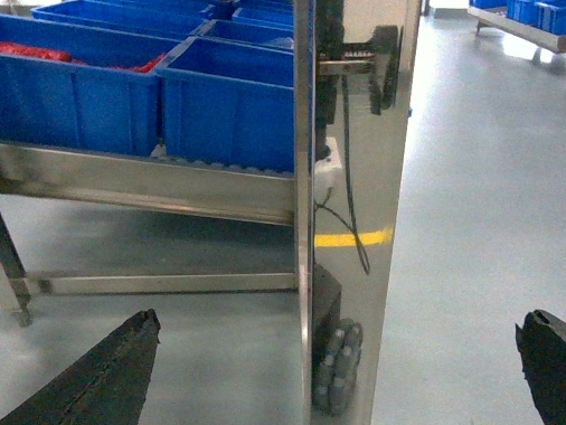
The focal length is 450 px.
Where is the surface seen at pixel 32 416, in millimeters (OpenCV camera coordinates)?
(-39, 32, 70)

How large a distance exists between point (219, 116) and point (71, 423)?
0.815 m

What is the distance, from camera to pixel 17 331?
89.9 centimetres

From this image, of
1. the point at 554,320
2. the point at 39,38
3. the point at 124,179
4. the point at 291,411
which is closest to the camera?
the point at 554,320

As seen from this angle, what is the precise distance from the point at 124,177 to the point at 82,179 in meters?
0.082

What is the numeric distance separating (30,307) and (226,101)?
60.6cm

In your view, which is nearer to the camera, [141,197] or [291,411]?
[291,411]

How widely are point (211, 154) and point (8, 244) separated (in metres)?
0.413

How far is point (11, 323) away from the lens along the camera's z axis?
3.014 feet

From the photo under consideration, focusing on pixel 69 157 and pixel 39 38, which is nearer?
pixel 69 157

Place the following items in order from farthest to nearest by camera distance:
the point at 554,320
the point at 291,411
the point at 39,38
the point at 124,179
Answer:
the point at 39,38
the point at 124,179
the point at 291,411
the point at 554,320

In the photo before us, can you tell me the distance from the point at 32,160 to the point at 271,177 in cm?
44.2

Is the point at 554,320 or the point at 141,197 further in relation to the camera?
the point at 141,197

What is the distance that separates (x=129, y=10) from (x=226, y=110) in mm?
822

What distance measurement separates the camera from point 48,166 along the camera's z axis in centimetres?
84.5

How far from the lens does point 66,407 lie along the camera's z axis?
7.2cm

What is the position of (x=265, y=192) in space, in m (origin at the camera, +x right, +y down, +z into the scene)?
(-0.033, -0.038, 0.875)

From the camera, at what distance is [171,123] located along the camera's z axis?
0.861 meters

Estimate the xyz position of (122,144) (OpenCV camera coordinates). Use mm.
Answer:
(-311, -131, 878)

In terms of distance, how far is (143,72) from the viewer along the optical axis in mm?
1004

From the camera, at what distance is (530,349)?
0.093 m

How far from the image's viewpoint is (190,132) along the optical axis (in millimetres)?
872

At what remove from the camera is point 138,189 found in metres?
0.871
